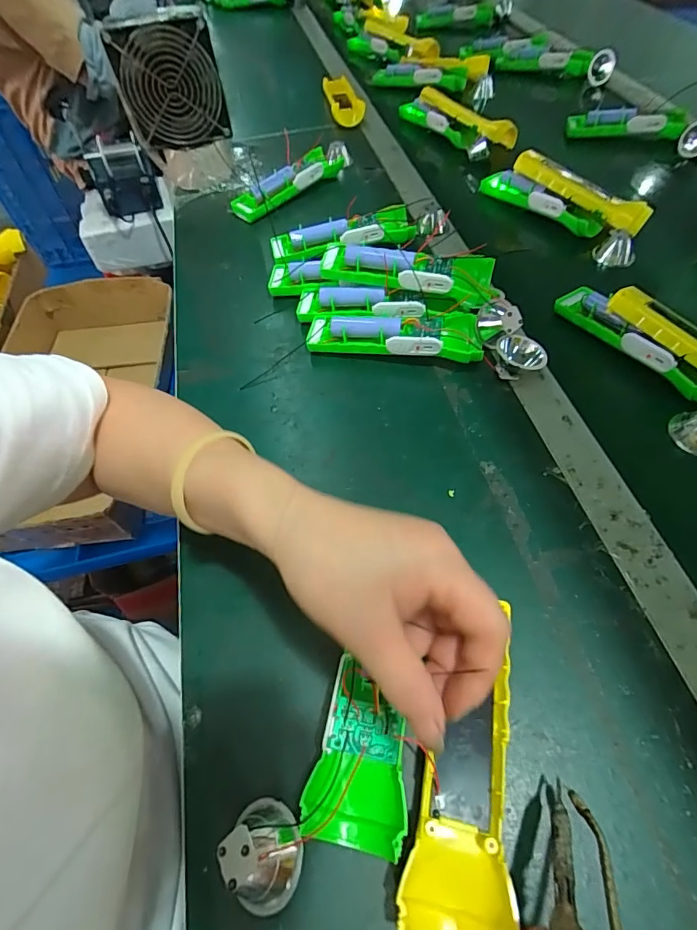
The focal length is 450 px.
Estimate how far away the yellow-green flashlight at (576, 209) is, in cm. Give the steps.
Opposite edges: (479, 184), (634, 256)
Real span ≈ 20.4 cm
Span in pixels = √((634 - 479)² + (256 - 184)²) = 171 px
Depth = focal length · real span / span in pixels = 450 · 20.4 / 171 = 53.7 cm
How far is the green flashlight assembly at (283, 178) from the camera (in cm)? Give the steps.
Opposite edges: (231, 212), (347, 150)
Real span ≈ 17.5 cm
Span in pixels = √((347 - 231)² + (212 - 150)²) = 132 px
Depth = focal length · real span / span in pixels = 450 · 17.5 / 132 = 59.7 cm
